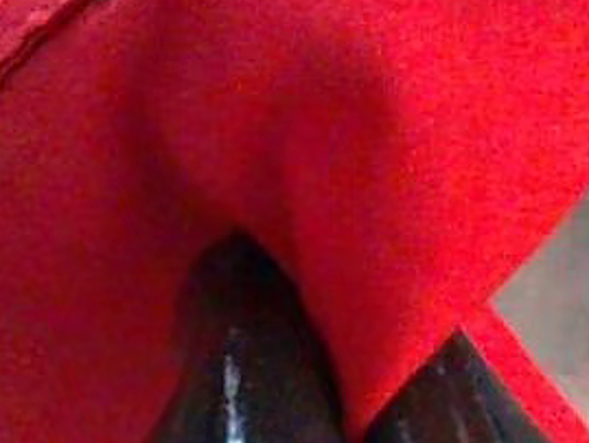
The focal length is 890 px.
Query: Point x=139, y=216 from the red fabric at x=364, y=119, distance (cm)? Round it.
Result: roughly 4 centimetres
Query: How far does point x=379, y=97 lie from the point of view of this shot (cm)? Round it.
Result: The camera is 6 centimetres from point x=379, y=97.
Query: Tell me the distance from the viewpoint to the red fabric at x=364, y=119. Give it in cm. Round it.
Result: Somewhere near 7 centimetres.
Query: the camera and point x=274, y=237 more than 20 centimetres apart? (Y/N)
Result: N
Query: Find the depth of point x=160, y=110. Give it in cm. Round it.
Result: That's 9 centimetres.
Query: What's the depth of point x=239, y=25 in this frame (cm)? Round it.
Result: It's about 8 centimetres away.
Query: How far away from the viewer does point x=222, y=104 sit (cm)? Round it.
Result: 8 centimetres or so.
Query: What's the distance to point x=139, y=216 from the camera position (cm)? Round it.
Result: Approximately 9 centimetres.
